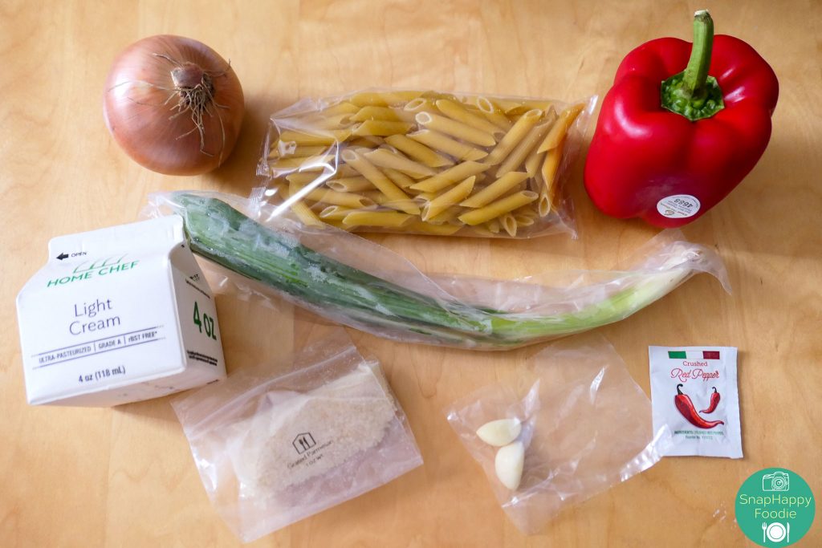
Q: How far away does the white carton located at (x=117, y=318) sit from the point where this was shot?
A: ~0.395m.
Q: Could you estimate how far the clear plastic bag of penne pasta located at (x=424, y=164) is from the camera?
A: ~0.471m.
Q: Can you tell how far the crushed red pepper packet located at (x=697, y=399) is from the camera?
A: ~0.468m.
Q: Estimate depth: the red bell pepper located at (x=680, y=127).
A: ~0.420m.
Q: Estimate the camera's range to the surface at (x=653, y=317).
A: ~0.481m.
